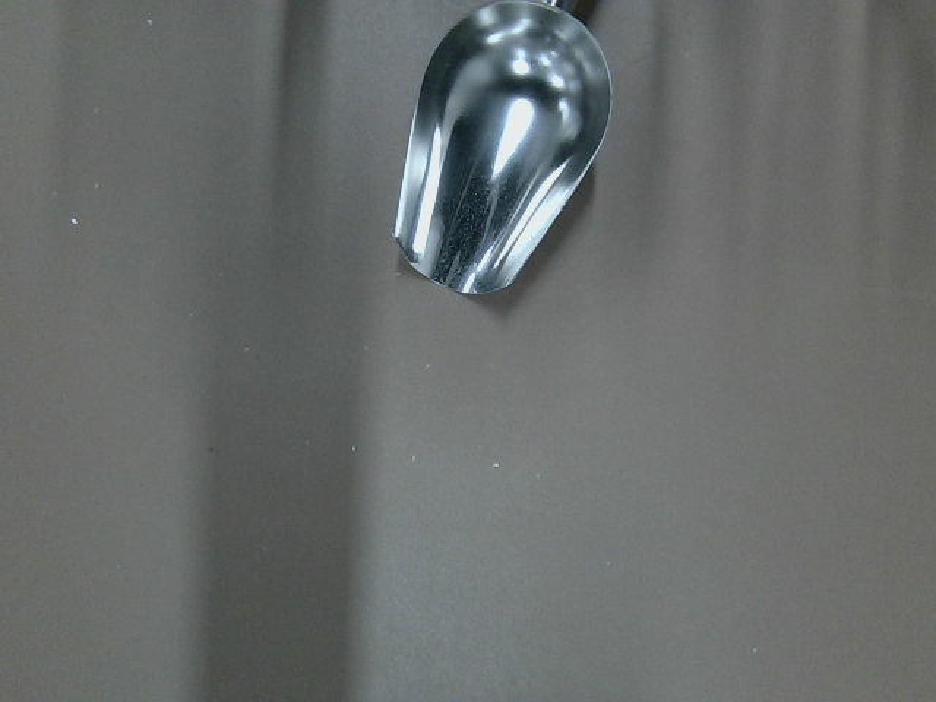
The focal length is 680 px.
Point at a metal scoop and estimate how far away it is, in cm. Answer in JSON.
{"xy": [515, 95], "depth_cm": 34.5}
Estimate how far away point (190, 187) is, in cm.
37.3
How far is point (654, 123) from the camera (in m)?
0.373
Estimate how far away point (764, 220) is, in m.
0.374
